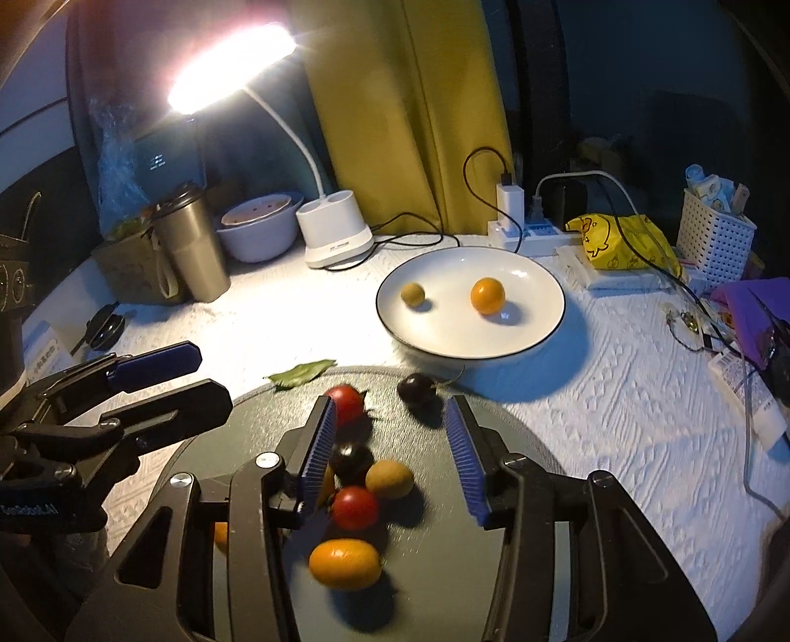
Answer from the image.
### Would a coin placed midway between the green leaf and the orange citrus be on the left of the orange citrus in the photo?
Yes.

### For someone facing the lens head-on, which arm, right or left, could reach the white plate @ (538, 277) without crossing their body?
Left.

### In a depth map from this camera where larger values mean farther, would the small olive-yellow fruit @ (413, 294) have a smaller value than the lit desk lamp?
Yes.

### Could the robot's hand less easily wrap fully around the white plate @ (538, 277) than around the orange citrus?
Yes.

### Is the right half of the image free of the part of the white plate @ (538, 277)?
No.

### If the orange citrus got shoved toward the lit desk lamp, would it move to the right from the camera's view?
No.

